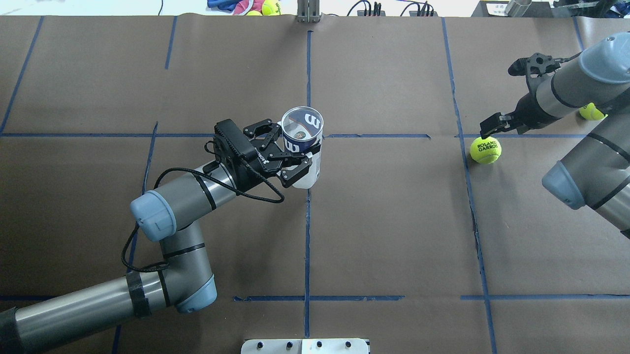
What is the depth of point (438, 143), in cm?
89.3
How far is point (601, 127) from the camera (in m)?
0.551
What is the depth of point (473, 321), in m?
0.741
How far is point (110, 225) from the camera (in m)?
0.812
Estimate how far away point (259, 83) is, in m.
0.952
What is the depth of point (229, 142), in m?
0.522
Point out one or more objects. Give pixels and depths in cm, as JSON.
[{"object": "blue and pink cloth", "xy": [238, 6], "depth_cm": 117.1}, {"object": "yellow tennis ball on desk", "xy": [268, 7], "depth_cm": 111.4}, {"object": "aluminium frame post", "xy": [308, 11], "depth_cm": 99.2}]
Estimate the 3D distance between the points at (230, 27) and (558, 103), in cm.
85.8
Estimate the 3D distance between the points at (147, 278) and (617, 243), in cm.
101.3
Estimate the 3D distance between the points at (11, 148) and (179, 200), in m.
0.667
